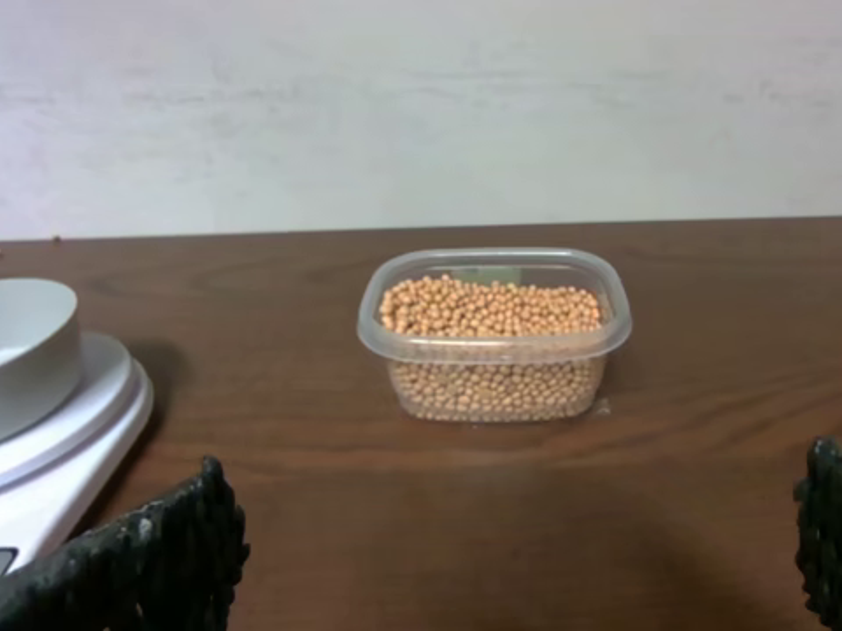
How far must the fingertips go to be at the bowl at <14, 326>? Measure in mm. 388mm
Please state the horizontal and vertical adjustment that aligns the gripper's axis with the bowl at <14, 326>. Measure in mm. left 300mm and down 79mm
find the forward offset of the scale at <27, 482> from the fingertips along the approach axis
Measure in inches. 5.9in
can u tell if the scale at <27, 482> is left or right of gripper left
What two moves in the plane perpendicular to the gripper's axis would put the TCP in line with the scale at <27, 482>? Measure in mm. left 243mm and down 125mm
